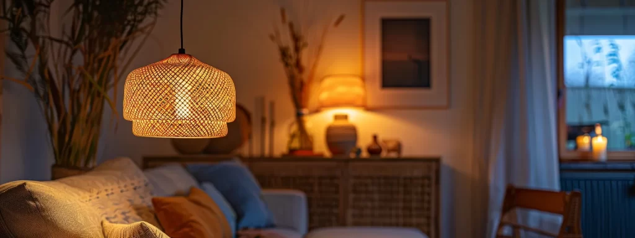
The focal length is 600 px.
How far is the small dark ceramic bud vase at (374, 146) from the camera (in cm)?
437.9
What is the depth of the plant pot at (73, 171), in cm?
288.2
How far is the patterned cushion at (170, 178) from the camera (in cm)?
292.4
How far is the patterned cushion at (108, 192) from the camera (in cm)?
226.8
